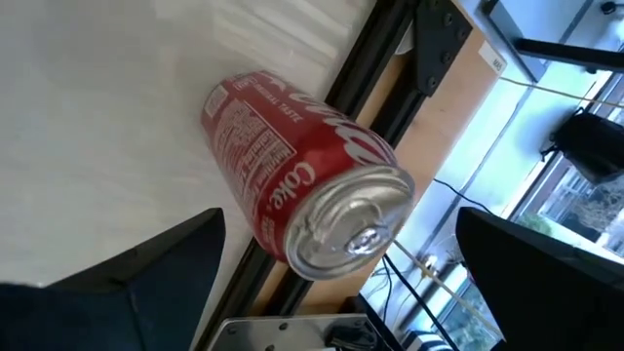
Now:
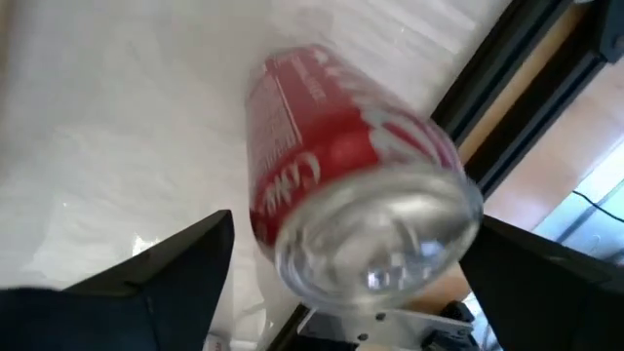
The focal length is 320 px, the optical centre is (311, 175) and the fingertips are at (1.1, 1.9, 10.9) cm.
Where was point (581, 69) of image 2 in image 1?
[410, 101]
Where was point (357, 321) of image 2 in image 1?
[264, 333]
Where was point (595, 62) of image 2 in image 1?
[418, 96]
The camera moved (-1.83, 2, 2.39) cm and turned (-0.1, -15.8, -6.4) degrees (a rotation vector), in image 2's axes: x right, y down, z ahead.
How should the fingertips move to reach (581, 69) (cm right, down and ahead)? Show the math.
Same point in image 1: (410, 101)
Lens distortion: small
Without the rotation = (410, 101) rotated by (0.1, 15.8, 6.4) degrees = (528, 108)
Shift in x = 528 - 581 = -53 px
Pixels from centre = 528 - 311 = 217 px
Depth = (focal length * move right - pixels from centre * move ahead) / shift = (320 * (-1.83) - 217 * 2.39) / (-53) = (-585.6 - 518.63) / (-53) = -1104.23 / (-53) = 20.8 cm
Right of the camera ~ 17.8 cm
Down from the camera ~ -7.0 cm
From the fingertips = (right, down, depth) - fingertips = (17.8, -7.0, 20.8) - (1.1, 1.9, 10.9) = (16.7, -8.9, 9.9) cm
Would closing now pinch that exact spot? no
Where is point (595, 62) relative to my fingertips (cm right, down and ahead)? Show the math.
Same point in image 1: (418, 96)
Lens distortion: small
Without the rotation = (418, 96) rotated by (0.1, 15.8, 6.4) degrees = (539, 103)
Shift in x = 539 - 595 = -56 px
Pixels from centre = 539 - 311 = 228 px
Depth = (focal length * move right - pixels from centre * move ahead) / shift = (320 * (-1.83) - 228 * 2.39) / (-56) = (-585.6 - 544.92) / (-56) = -1130.52 / (-56) = 20.2 cm
Right of the camera ~ 18.1 cm
Down from the camera ~ -7.2 cm
From the fingertips = (right, down, depth) - fingertips = (18.1, -7.2, 20.2) - (1.1, 1.9, 10.9) = (17.0, -9.1, 9.3) cm
Would closing now pinch that exact spot? no
